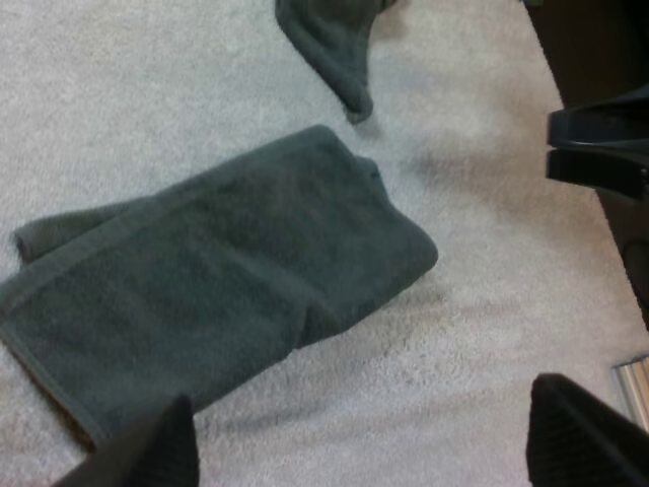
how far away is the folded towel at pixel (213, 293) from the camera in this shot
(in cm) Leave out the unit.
39

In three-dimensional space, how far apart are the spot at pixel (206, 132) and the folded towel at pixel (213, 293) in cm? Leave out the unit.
13

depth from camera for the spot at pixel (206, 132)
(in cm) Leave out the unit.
44

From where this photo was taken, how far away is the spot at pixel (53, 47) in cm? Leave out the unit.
41

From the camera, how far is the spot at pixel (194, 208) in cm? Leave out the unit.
41

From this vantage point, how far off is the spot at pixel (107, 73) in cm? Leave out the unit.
42

